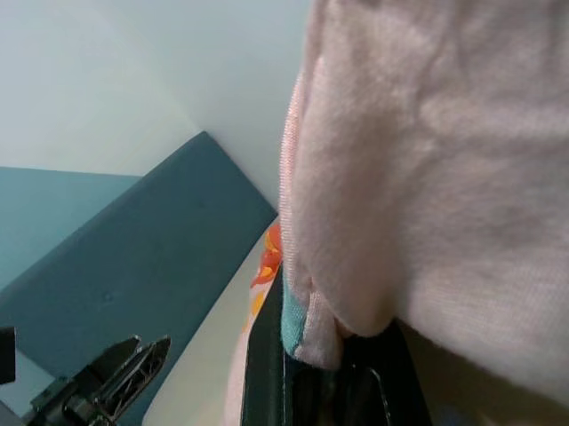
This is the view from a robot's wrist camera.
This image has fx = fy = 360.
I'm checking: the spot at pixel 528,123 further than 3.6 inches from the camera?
Nope.
